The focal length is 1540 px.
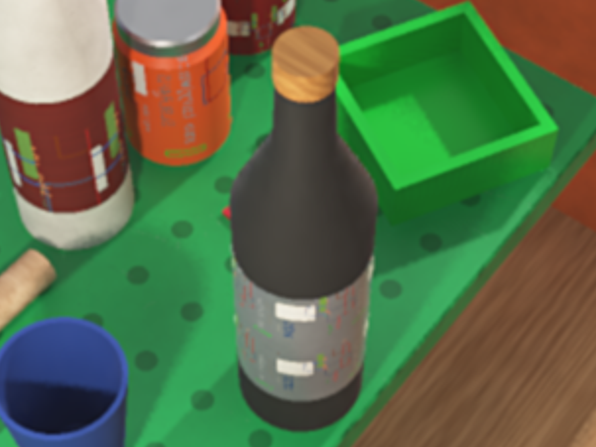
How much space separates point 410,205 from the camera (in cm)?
99.8

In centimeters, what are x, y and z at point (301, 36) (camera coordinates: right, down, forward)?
(0.2, -8.4, 70.2)

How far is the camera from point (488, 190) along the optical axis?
1.025 m

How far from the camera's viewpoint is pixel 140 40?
936 millimetres

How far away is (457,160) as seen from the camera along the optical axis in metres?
0.988

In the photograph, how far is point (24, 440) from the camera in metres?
0.815

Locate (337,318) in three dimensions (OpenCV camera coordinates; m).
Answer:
(0.021, 0.050, 0.823)

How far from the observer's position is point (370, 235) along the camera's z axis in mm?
789

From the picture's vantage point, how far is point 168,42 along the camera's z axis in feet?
3.065

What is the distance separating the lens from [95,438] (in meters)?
0.819

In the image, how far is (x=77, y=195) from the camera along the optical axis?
95.0cm

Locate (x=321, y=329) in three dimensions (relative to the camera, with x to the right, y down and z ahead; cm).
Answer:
(1.3, 5.7, 82.7)
